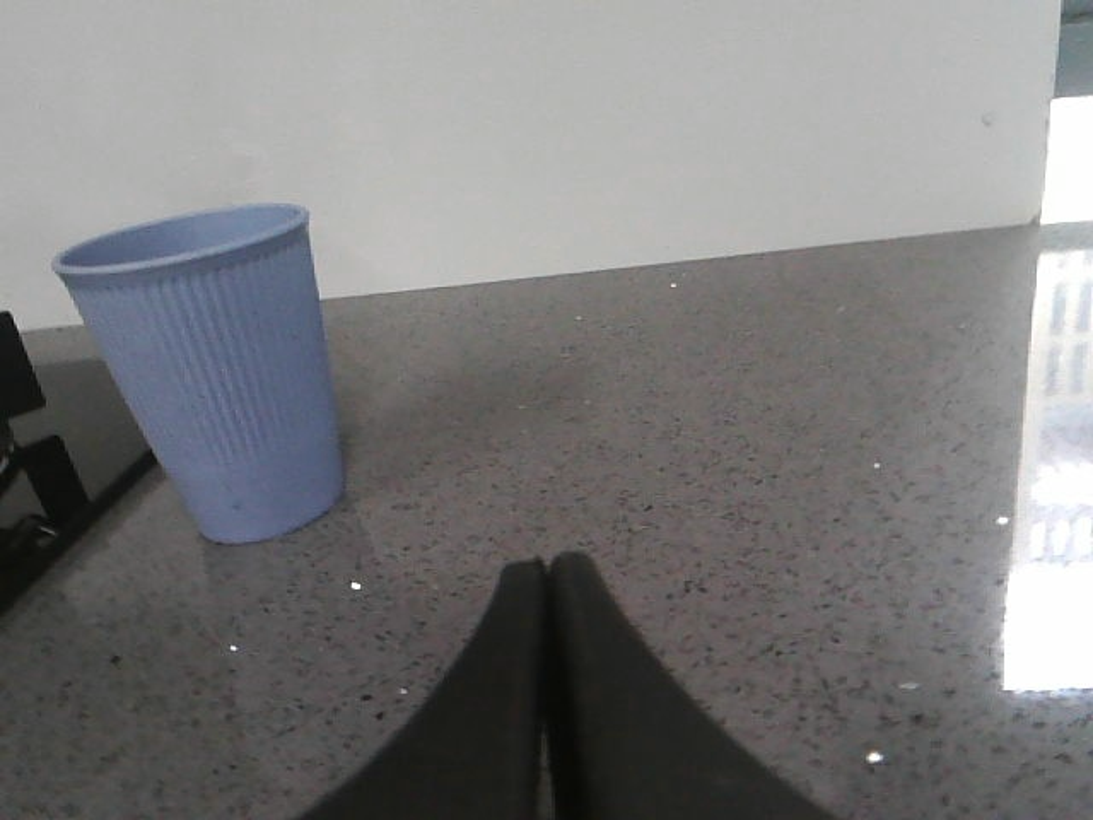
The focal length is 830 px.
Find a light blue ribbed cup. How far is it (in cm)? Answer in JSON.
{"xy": [198, 303], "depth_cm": 26.0}
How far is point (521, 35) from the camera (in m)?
0.51
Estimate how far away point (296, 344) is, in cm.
28.5
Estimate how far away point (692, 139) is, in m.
0.52
